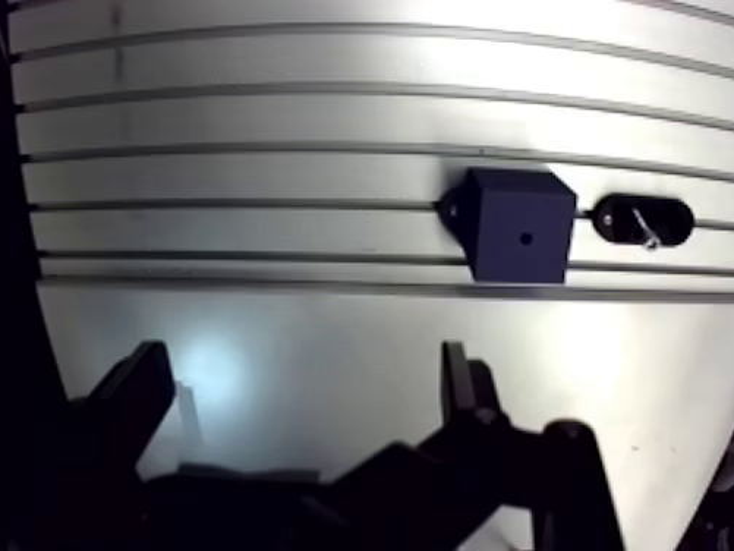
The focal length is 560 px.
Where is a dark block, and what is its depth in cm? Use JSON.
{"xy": [509, 208], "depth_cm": 41.0}
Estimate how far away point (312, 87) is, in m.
0.435
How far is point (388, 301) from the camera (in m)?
0.509
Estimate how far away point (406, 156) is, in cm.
45.8
